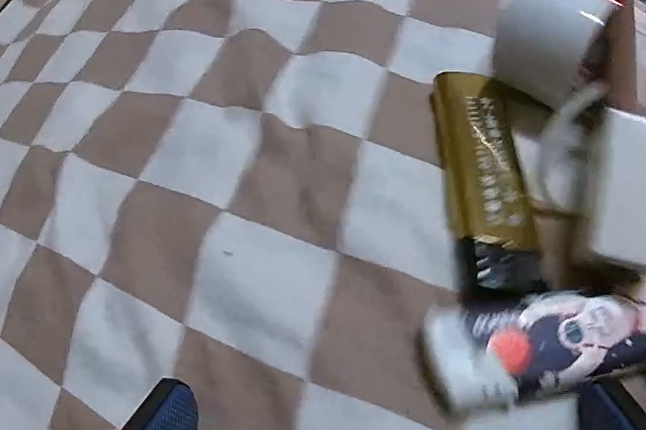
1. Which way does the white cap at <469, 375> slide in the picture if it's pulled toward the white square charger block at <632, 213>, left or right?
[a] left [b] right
b
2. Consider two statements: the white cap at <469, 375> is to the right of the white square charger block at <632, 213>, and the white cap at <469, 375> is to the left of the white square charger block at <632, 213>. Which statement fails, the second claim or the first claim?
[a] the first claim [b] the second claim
a
